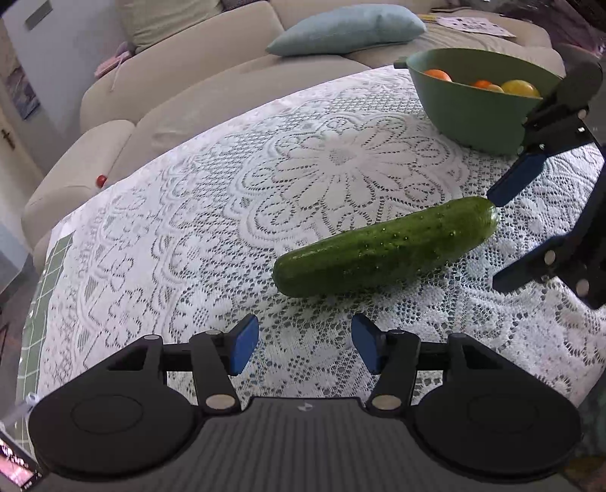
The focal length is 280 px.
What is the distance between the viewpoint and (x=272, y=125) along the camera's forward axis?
15.66 inches

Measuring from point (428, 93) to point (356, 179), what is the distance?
0.383 ft

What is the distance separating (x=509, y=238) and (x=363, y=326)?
144 mm

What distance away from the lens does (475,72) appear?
0.906 ft

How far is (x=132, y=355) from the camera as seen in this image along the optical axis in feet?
0.26

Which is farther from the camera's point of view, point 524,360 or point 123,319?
point 123,319

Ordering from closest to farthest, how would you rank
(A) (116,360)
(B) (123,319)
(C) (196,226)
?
(A) (116,360), (B) (123,319), (C) (196,226)

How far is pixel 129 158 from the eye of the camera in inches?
22.09

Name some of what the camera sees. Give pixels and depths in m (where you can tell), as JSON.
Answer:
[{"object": "green bowl", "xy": [470, 113], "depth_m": 0.198}, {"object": "white lace tablecloth", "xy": [235, 211]}, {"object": "beige sofa", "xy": [181, 90]}, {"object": "pale blue cushion", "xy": [344, 30], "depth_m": 0.580}]

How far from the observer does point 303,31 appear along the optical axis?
1.990 ft

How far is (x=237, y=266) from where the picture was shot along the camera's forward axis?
230mm

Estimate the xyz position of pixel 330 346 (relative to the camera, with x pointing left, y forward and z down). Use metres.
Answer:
(-0.016, 0.166, 0.057)

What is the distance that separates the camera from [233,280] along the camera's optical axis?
22.1 centimetres

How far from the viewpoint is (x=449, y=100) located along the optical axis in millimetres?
204

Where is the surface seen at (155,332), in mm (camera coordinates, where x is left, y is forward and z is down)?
(125, 207, 66)

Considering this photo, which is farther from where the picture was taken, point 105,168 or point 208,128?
point 105,168

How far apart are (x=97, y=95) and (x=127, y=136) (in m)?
0.37

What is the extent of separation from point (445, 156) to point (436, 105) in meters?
0.05
